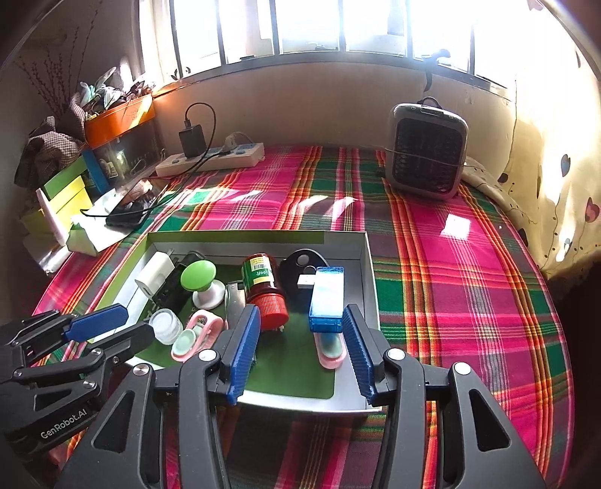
Estimate the camera's range to the spot at pixel (258,251). Give it in meters.
0.225
Depth estimate for the spot at pixel (387,331), please. Give it in meters.
0.167
how far away is the spot at pixel (337,164) from the camera in this shot
Give it in meters.
0.398
Which one is farther, camera-wise: the spot at pixel (169,313) or the spot at pixel (326,243)?
spot at pixel (326,243)
Estimate the camera's range to the spot at pixel (164,115). Give it in meters.
0.499
What distance separates the spot at pixel (391,285) from the camera? Give it in meters.
0.200
Please determine how far apart the spot at pixel (164,115) and the spot at pixel (391,285) are. Give it in meters.
0.703
